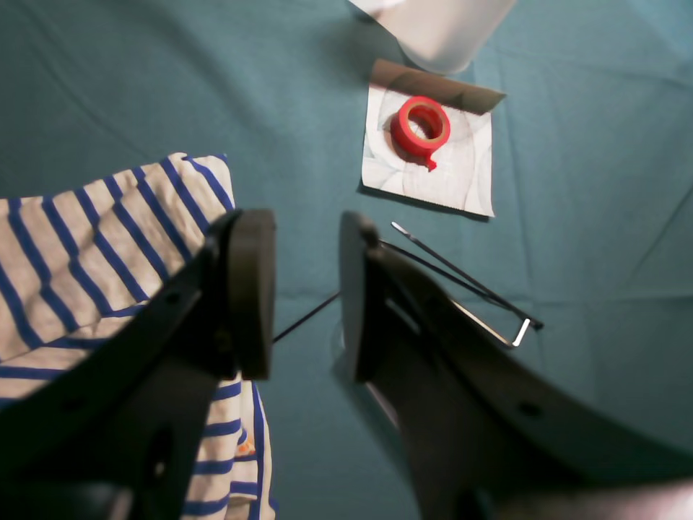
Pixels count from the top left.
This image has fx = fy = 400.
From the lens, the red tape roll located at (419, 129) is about 34 cm away.
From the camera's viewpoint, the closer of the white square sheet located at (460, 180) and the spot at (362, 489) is the spot at (362, 489).
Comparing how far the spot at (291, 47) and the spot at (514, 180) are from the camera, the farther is the spot at (514, 180).
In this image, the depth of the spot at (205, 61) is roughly 29 cm.
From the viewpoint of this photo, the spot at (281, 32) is 32 cm away.
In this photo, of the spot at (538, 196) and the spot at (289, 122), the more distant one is the spot at (538, 196).
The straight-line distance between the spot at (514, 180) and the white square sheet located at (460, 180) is 6 cm.
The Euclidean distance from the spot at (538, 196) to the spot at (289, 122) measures 24 cm.
